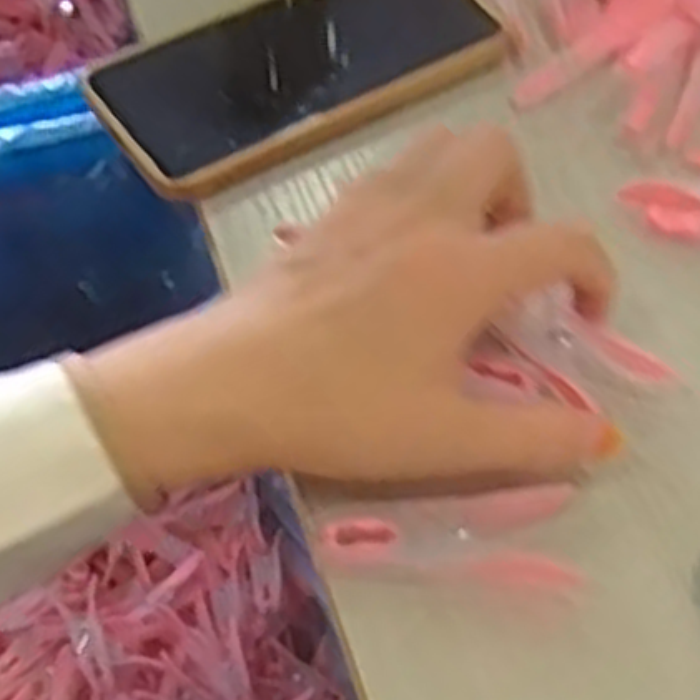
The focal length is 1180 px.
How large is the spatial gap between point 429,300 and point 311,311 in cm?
3.4

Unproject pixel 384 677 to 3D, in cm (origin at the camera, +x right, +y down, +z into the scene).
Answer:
(1.0, 9.4, 33.0)

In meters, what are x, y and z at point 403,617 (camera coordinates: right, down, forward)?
(0.016, 0.079, 0.340)

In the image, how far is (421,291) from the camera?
34.2cm

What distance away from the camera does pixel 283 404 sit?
33.3 cm

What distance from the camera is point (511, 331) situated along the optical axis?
1.290 feet

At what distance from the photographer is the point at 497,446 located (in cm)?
35.0

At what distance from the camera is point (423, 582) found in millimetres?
345

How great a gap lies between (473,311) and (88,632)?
0.558m

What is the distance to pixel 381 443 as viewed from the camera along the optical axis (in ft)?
1.122

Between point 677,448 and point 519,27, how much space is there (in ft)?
0.653

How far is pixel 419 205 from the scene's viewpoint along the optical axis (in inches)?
14.41

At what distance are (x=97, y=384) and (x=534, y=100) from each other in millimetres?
230

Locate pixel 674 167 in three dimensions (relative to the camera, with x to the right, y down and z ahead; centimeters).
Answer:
(12.5, -7.0, 46.2)

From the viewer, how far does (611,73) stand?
471 mm

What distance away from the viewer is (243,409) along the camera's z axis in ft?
1.086
